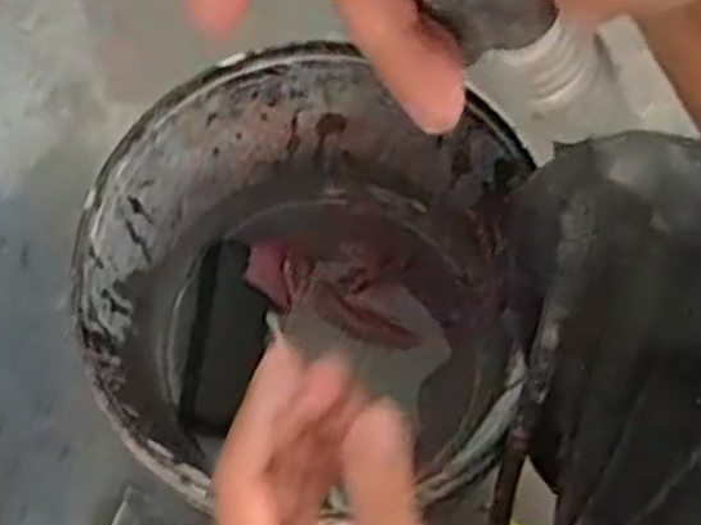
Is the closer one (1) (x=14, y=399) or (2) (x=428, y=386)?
(2) (x=428, y=386)

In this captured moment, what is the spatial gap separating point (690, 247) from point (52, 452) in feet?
2.16

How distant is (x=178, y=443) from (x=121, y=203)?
256 millimetres

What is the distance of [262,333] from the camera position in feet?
2.66

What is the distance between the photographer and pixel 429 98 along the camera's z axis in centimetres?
22.8

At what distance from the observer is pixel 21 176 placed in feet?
3.02

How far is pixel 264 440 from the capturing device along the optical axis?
33.4cm

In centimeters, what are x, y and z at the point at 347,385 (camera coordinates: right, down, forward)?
(-0.1, 4.5, 34.9)

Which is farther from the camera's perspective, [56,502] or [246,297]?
[56,502]

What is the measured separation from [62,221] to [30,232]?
0.120 feet

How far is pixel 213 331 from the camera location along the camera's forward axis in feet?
2.63

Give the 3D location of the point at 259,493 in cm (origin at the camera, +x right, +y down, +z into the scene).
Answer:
(-3.1, 7.9, 32.6)

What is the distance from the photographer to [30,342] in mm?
909

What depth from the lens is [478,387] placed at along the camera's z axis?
0.77 metres

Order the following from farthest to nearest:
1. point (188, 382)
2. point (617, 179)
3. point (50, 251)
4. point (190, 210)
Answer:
point (50, 251) → point (188, 382) → point (190, 210) → point (617, 179)

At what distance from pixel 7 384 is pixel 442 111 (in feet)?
2.56

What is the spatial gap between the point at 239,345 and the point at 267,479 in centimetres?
48.6

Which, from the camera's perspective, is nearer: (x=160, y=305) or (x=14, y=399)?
(x=160, y=305)

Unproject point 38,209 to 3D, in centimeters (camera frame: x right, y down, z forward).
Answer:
(-30.2, -5.2, 91.2)

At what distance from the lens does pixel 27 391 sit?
91.3 centimetres

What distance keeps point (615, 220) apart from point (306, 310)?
0.37m

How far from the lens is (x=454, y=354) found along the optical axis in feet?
2.65

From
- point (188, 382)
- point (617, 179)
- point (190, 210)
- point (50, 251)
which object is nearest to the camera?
point (617, 179)
